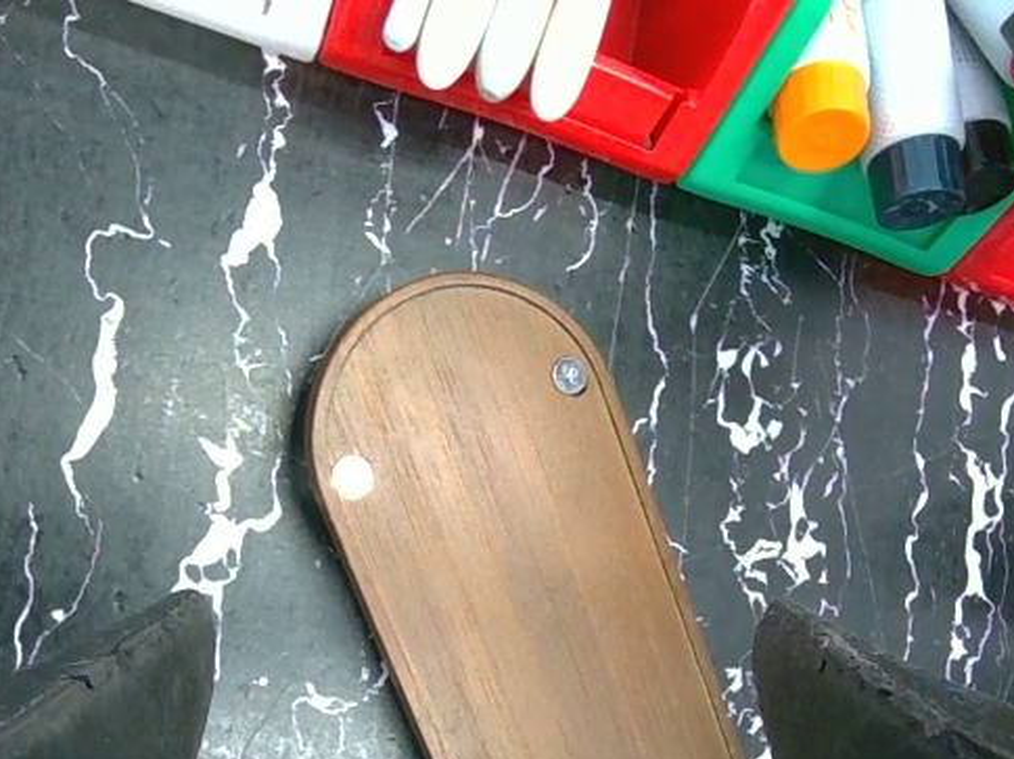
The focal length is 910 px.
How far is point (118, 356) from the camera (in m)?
0.26
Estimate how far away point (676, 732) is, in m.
0.30
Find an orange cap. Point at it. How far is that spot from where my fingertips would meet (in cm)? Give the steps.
Where the fingertips would meet: pixel (481, 618), depth: about 14.9 cm
Orange cap: pixel (816, 109), depth: about 26.3 cm
Forward = object depth - fingertip depth = 26.3 - 14.9 = 11.4 cm
Right of the fingertips: about 9.6 cm
Down from the fingertips: about -13.5 cm
Straight-line distance = sqrt(forward^2 + right^2 + down^2) = sqrt(11.4^2 + 9.6^2 + (-13.5)^2) = 20.1 cm
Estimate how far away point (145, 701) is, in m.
0.12
